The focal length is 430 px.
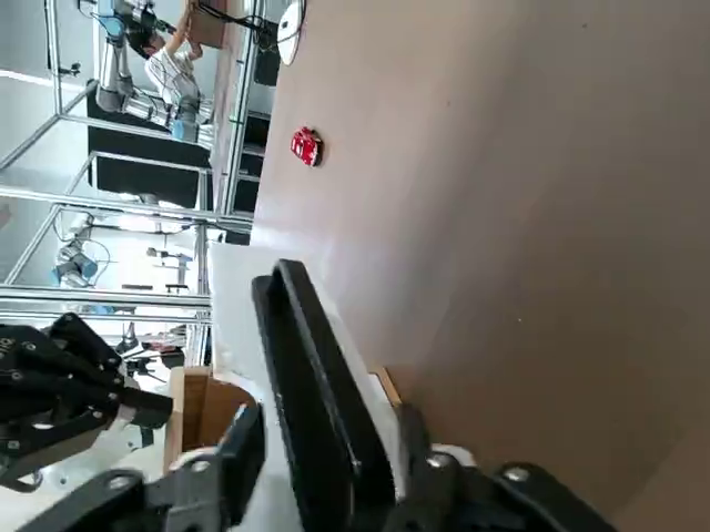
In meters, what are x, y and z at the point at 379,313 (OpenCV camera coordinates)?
(0.025, 0.049, 0.469)

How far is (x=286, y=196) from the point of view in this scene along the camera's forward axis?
94.0cm

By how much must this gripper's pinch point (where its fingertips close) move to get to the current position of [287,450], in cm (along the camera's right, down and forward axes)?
(-1.7, 1.3, 0.2)

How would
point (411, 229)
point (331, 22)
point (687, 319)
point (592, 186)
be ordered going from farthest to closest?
point (331, 22)
point (411, 229)
point (592, 186)
point (687, 319)

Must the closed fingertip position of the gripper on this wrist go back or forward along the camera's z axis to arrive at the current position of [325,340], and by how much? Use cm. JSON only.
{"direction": "forward", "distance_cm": 2.0}

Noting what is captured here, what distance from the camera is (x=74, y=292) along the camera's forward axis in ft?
4.419

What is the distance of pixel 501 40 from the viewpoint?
1.038 feet

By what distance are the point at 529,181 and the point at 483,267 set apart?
2.77 inches

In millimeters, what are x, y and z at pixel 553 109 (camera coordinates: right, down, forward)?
(122, -99, 266)

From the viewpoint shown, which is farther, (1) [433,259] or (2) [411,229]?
(2) [411,229]

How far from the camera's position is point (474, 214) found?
0.332 m

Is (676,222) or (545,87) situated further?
(545,87)

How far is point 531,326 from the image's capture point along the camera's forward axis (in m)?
0.268

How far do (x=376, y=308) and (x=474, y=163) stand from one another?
0.670 ft

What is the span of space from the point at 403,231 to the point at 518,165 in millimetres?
161

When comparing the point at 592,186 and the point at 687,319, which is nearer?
the point at 687,319

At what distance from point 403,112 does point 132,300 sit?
4.239 ft

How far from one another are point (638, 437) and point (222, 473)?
0.195 metres

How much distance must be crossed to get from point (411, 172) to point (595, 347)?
0.842ft

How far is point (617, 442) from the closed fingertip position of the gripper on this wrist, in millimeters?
152

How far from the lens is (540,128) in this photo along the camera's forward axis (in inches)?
10.80

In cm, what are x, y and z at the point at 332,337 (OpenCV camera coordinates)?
(-1.0, 2.9, 17.8)

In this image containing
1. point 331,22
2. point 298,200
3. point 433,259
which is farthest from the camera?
point 298,200

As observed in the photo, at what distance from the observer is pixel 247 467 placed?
12.6 cm

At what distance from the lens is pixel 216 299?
250mm

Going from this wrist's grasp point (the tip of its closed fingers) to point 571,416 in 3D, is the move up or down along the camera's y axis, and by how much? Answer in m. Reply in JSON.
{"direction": "down", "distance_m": 0.028}

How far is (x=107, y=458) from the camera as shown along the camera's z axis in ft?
2.377
